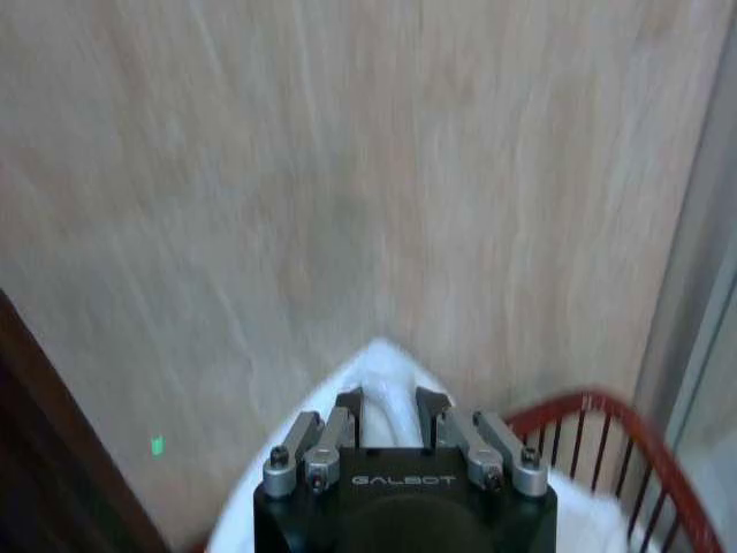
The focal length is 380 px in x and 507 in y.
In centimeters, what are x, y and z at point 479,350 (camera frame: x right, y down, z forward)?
(8.9, 4.3, 31.1)

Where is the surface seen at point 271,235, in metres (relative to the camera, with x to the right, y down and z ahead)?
(-0.063, -0.022, 0.231)

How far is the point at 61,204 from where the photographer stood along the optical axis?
0.641ft

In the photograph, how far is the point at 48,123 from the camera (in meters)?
0.181

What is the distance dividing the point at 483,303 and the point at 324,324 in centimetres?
12.5

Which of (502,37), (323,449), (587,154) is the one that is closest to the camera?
(323,449)

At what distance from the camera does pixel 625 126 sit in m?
0.268

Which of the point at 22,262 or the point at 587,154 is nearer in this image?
the point at 22,262

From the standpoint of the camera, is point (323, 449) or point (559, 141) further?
point (559, 141)

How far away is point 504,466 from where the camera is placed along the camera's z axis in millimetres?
140

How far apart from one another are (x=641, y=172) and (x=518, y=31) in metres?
0.144

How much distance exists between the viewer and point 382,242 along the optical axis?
252 mm

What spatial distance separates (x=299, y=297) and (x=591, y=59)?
22.5cm

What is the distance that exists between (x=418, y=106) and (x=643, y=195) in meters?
0.202

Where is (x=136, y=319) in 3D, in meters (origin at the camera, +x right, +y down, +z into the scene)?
(-0.145, 0.017, 0.228)

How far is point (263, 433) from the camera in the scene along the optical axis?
284 mm

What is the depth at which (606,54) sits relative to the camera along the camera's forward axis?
244 mm

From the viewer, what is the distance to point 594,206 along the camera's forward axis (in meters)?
0.287

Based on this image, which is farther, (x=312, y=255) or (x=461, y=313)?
(x=461, y=313)

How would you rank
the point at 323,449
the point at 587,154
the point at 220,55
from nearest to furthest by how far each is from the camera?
1. the point at 323,449
2. the point at 220,55
3. the point at 587,154

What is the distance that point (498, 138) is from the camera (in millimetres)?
246

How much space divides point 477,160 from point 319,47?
0.376 ft

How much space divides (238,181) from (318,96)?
0.058 meters
